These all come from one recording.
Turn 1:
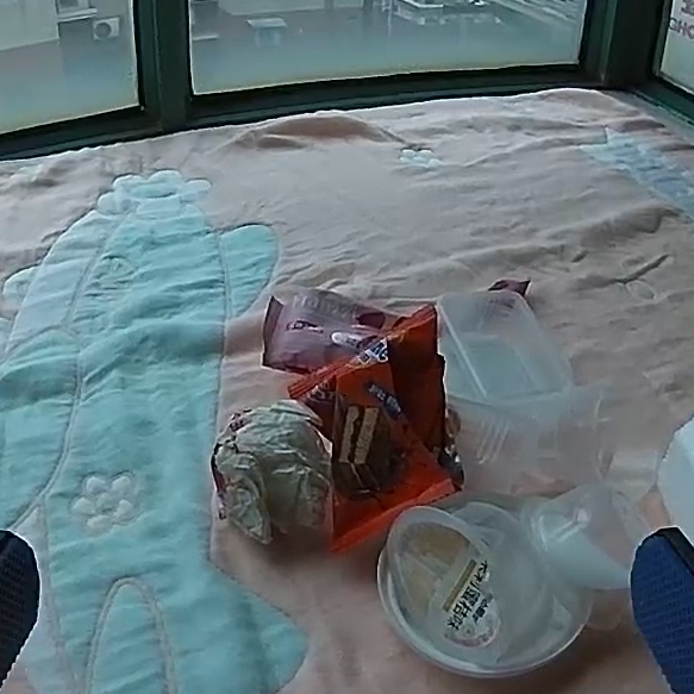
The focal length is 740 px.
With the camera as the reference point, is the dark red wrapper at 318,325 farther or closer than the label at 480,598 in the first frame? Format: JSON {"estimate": "farther"}
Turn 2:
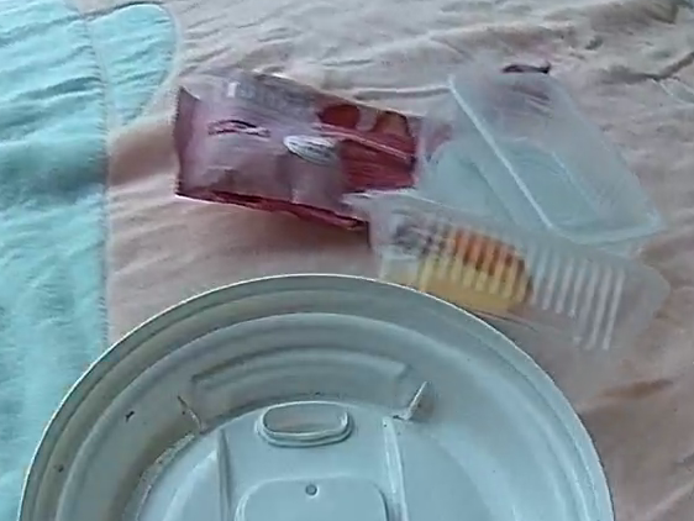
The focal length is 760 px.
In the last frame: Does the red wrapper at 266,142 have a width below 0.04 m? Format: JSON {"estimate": false}
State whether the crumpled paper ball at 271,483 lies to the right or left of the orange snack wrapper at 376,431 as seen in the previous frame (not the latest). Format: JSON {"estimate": "left"}
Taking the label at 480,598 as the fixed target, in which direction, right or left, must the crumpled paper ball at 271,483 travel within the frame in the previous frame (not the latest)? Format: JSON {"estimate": "right"}
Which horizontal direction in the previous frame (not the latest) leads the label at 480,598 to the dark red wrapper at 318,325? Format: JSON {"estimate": "left"}
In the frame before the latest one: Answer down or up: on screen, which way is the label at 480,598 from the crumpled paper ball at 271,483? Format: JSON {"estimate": "down"}
